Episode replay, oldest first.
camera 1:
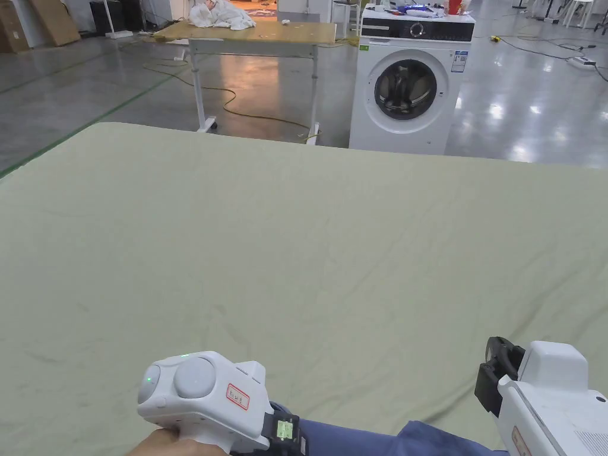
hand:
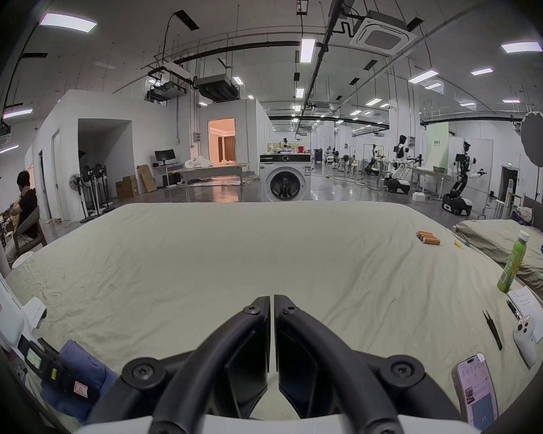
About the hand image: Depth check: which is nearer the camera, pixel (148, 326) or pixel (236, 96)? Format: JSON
{"answer": "pixel (148, 326)"}
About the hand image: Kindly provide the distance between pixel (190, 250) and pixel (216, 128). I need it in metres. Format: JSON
{"answer_m": 7.68}
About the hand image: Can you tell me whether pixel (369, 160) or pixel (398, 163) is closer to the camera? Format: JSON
{"answer": "pixel (398, 163)"}
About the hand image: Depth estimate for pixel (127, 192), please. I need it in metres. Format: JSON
{"answer_m": 4.36}
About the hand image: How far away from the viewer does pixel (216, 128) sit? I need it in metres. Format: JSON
{"answer_m": 6.84}
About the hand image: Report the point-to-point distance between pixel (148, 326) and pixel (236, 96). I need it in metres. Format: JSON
{"answer_m": 7.55}
